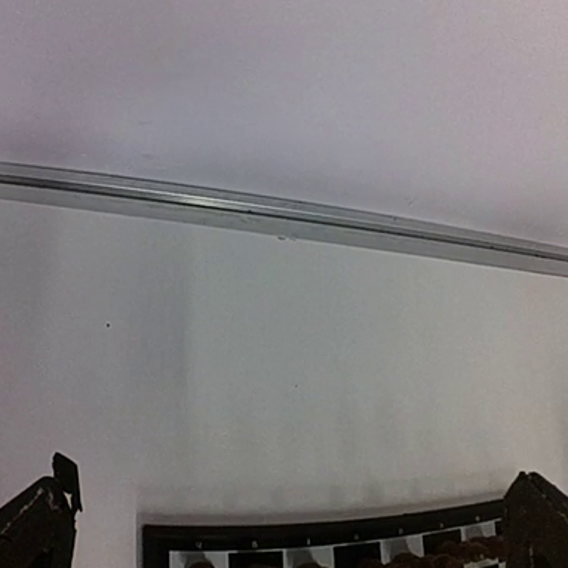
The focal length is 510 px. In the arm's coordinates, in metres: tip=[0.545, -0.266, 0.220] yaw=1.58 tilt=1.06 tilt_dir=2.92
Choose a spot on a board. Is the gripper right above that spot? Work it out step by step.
Board: at (335, 545)
Going straight down, the gripper lands at: (157, 527)
Gap right in the picture ≈ 0.105 m
Gap up in the picture ≈ -0.006 m
Picture right, in the arm's axes = (cos(yaw), sin(yaw)) = (cos(1.58), sin(1.58)) = (-0.009, 1.000)
Picture up, in the arm's axes = (-sin(yaw), cos(yaw)) = (-1.000, -0.009)
Move = gap right × picture right + gap up × picture up = 0.105 × (-0.009, 1.000) + (-0.006) × (-1.000, -0.009) = (0.005, 0.105) m
Target = tip + move = (0.545, -0.266) + (0.005, 0.105) = (0.550, -0.161) m
Length of the move = √(0.005² + 0.105²) = 0.105 m
Lined up (within 0.02 m)? 0.105 ≥ 0.02, so no
